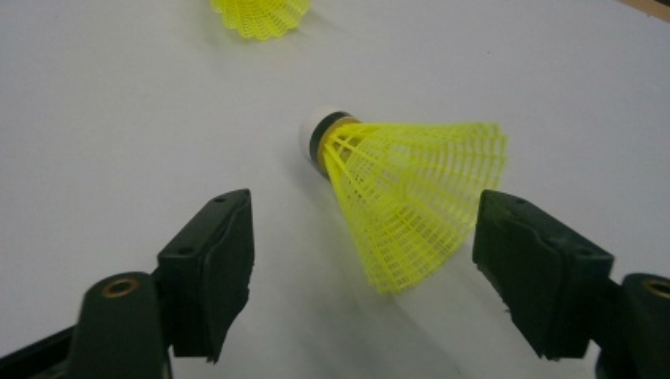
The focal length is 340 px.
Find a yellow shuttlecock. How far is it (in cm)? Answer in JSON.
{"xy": [400, 206], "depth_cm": 14.4}
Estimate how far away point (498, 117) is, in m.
0.19
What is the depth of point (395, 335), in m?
0.12
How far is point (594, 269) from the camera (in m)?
0.06
